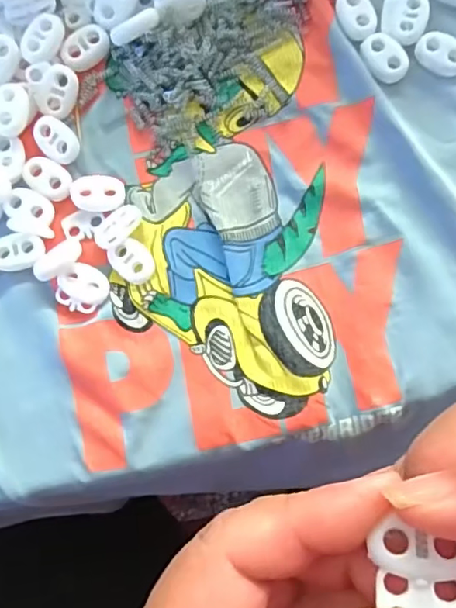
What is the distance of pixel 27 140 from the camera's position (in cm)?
24.6

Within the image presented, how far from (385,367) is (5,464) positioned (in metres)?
0.160

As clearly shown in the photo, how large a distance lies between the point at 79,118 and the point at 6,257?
0.069 meters

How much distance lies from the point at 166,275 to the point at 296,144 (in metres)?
0.079

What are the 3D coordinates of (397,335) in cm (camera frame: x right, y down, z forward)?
(6.9, 1.3, 23.0)

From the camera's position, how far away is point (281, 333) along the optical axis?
0.228 metres

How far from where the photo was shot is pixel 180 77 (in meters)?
0.245

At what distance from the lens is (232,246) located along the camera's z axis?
23.7 cm

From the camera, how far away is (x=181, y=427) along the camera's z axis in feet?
0.744

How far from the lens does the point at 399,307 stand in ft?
0.761

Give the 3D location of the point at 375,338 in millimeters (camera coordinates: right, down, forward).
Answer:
(60, 14, 230)

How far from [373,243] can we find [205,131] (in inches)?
3.41

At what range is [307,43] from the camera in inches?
9.89

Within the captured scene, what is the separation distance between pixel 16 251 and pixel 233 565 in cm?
16.6

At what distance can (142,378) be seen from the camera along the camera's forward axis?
0.749 feet

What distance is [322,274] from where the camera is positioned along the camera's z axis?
235mm

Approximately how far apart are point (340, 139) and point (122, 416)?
0.147 metres

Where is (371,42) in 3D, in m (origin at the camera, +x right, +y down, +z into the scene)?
(0.061, -0.111, 0.246)
